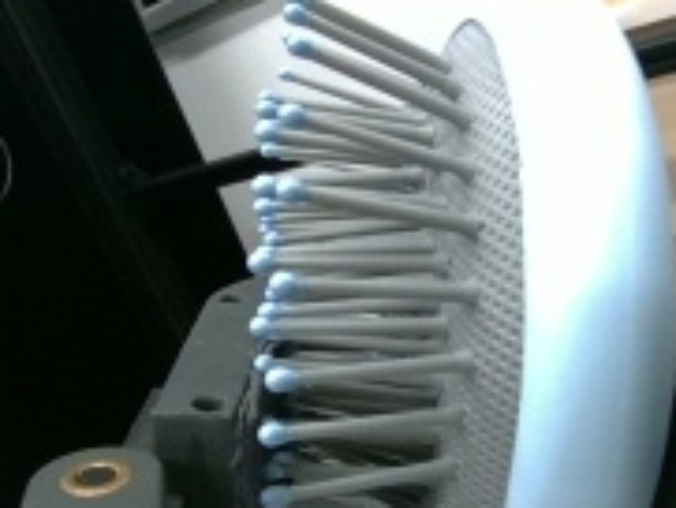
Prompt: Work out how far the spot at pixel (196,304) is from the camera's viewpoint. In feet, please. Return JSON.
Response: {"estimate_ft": 5.1}

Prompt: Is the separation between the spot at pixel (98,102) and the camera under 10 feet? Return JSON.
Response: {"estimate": true}

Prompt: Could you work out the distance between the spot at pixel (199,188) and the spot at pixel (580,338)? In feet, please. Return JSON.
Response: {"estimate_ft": 4.3}

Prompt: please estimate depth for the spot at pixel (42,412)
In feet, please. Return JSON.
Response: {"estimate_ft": 4.8}

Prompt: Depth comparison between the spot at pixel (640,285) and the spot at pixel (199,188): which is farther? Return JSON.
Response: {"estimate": "spot at pixel (199,188)"}

